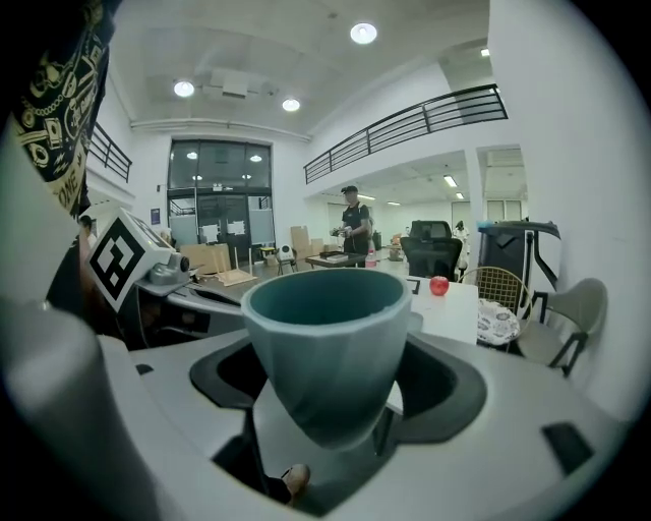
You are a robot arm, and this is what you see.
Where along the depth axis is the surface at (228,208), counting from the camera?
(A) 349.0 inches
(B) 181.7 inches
B
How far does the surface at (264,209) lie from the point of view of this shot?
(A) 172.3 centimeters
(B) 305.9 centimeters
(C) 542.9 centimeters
C
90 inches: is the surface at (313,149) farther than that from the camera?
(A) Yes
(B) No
A
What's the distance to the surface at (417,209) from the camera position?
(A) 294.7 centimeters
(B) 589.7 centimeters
B
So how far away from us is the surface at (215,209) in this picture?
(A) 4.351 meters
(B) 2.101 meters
A
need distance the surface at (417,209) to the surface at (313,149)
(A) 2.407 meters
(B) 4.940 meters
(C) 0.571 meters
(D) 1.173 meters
B
